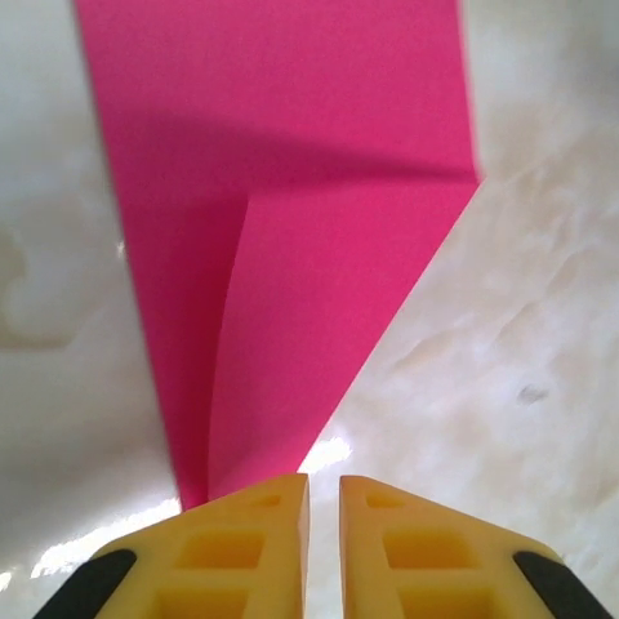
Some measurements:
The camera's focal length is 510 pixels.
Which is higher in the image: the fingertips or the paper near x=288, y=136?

The paper near x=288, y=136.

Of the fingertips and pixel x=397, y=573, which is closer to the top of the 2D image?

The fingertips.

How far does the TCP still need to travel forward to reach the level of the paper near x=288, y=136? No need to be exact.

5 cm.

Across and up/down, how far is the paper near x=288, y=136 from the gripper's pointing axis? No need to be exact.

1 cm to the left, 6 cm up.

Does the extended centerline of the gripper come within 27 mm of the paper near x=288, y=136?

Nope.

